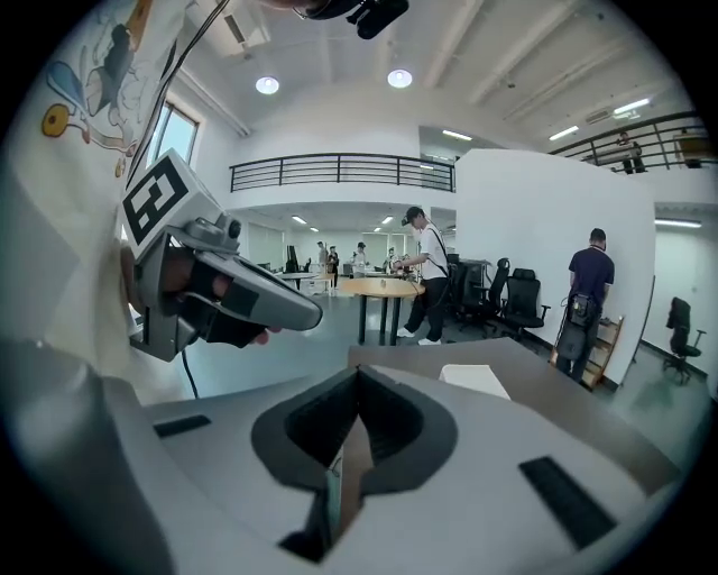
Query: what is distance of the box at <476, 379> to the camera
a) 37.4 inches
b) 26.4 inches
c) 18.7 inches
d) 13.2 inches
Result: d
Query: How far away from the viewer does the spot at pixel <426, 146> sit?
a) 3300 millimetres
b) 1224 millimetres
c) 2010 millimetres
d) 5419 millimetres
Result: a
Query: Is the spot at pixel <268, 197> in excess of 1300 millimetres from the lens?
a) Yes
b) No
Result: a
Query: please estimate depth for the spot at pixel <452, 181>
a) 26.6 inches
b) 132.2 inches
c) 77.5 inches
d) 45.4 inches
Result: b
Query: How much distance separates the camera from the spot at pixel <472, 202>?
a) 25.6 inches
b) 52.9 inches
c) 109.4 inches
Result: c
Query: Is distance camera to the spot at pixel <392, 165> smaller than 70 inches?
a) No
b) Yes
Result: a
